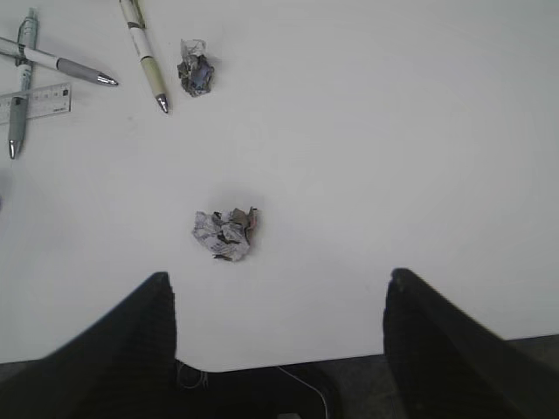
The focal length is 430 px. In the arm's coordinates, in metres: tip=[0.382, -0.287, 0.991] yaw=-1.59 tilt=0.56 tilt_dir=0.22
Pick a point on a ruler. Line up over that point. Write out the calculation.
Ruler: pixel (35, 104)
Where the gripper would land: (312, 256)
Gap right in the picture ≈ -0.250 m
Gap up in the picture ≈ 0.139 m
Picture right, in the arm's axes = (cos(yaw), sin(yaw)) = (cos(-1.59), sin(-1.59)) = (-0.019, -1.000)
Picture up, in the arm's axes = (-sin(yaw), cos(yaw)) = (1.000, -0.019)
Move = gap right × picture right + gap up × picture up = -0.250 × (-0.019, -1.000) + 0.139 × (1.000, -0.019) = (0.144, 0.247) m
Goal = tip + move = (0.382, -0.287) + (0.144, 0.247) = (0.526, -0.040) m
Length of the move = √(0.144² + 0.247²) = 0.286 m
Lined up already (within 0.02 m)? 0.286 ≥ 0.02, so no
